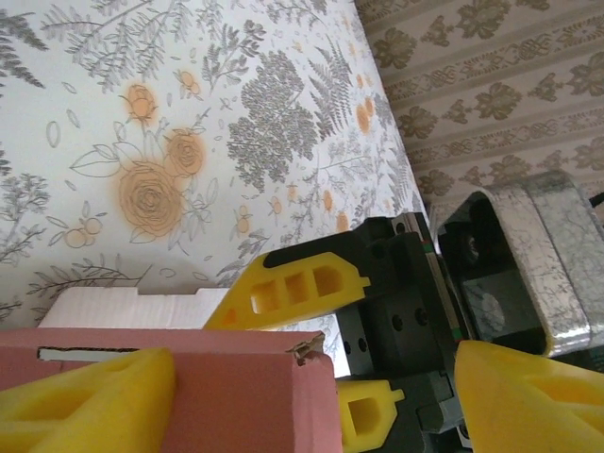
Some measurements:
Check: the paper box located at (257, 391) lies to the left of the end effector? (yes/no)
yes
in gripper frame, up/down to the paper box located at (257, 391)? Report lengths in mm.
4 mm down
